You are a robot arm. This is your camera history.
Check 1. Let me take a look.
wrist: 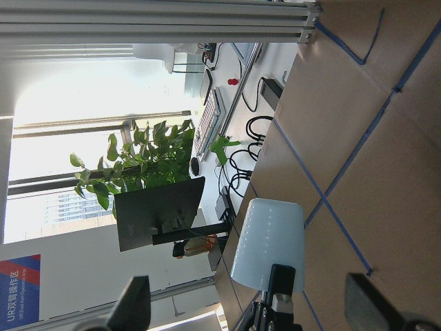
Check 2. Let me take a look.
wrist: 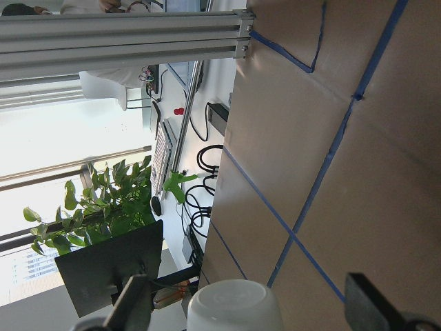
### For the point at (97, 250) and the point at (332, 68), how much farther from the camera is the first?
0.558 metres

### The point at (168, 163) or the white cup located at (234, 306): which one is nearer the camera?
the white cup located at (234, 306)

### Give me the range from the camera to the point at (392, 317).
0.110 metres

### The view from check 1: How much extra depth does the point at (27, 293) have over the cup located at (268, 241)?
1.993 metres

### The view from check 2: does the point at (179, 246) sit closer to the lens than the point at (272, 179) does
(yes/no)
no

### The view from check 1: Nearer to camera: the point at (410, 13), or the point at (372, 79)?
the point at (410, 13)

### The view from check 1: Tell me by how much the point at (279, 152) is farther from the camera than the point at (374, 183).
0.261 metres

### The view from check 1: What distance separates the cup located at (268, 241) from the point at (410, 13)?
0.346 metres

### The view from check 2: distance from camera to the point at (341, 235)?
0.422 metres

